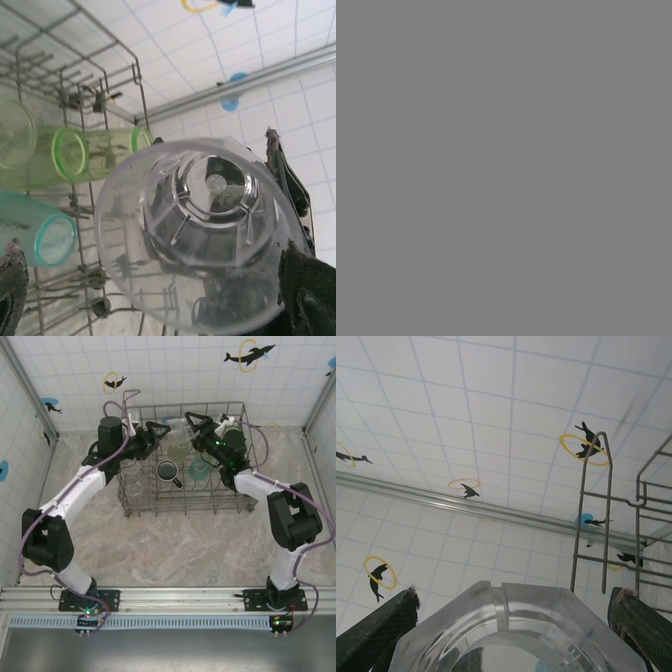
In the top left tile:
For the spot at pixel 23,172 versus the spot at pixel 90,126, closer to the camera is the spot at pixel 23,172.
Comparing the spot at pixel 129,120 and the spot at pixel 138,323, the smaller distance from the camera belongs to the spot at pixel 138,323.
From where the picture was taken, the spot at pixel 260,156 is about 0.729 metres away.
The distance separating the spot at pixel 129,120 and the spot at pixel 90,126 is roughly 0.232 metres.
